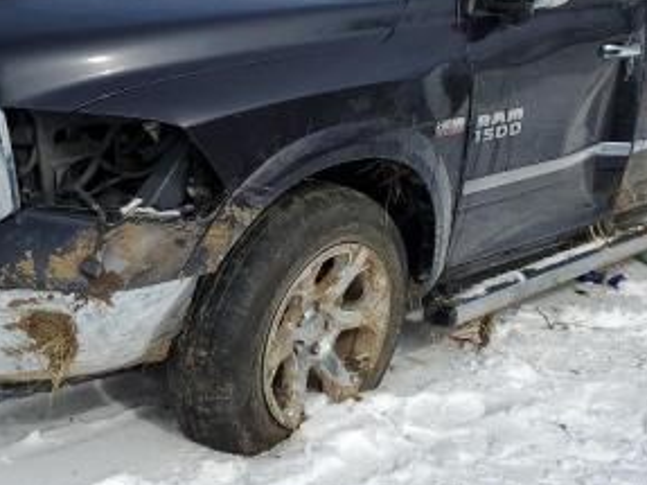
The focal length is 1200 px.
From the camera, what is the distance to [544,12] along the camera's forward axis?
419 cm

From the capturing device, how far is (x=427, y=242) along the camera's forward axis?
397cm

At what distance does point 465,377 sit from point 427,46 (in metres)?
1.27

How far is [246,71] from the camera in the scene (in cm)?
322

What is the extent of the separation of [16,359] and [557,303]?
2796mm

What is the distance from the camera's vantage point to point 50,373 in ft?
10.3

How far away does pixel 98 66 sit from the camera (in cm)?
298

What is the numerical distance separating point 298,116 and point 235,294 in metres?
0.53

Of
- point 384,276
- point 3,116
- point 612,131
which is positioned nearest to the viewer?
point 3,116

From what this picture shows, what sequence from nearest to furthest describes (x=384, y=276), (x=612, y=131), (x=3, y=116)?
(x=3, y=116) → (x=384, y=276) → (x=612, y=131)

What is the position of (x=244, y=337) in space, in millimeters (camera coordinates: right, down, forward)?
(-221, 264, 3354)

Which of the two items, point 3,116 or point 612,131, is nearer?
point 3,116

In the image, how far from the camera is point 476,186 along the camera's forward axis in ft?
13.3

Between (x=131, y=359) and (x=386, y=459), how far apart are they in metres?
0.89

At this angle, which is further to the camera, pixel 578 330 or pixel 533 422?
pixel 578 330

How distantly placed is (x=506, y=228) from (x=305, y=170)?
1.24 m

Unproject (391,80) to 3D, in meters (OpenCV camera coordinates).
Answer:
(0.20, -0.49, 3.58)

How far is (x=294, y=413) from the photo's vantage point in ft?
12.0

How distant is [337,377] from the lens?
3850 mm

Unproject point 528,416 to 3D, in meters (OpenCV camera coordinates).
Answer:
(0.69, 0.58, 4.08)

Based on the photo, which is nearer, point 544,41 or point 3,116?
point 3,116

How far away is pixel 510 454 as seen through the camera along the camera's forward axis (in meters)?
3.81

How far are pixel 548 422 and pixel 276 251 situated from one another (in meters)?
1.27
